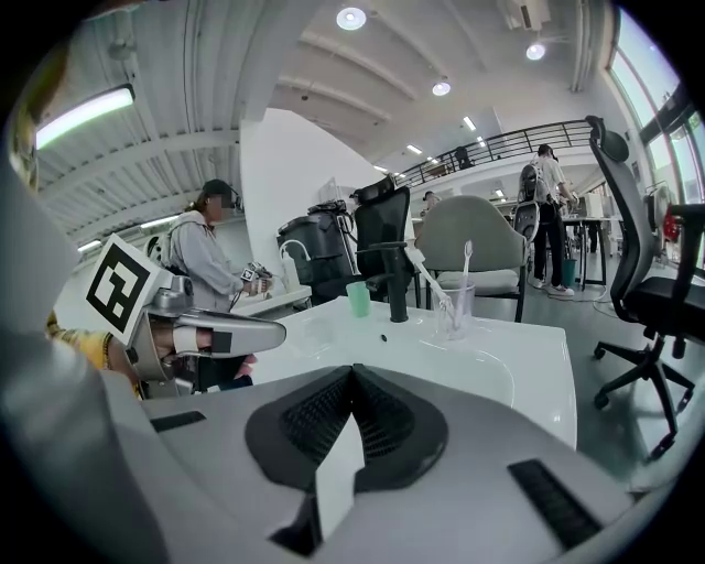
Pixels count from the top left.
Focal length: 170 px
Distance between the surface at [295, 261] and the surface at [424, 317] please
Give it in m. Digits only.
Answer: 1.188
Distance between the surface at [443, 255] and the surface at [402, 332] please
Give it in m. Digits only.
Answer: 0.413
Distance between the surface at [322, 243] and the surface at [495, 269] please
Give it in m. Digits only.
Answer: 1.173
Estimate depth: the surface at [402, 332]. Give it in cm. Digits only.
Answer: 35.3
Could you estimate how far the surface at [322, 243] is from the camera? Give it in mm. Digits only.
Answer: 1337
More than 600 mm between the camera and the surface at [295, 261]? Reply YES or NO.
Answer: YES
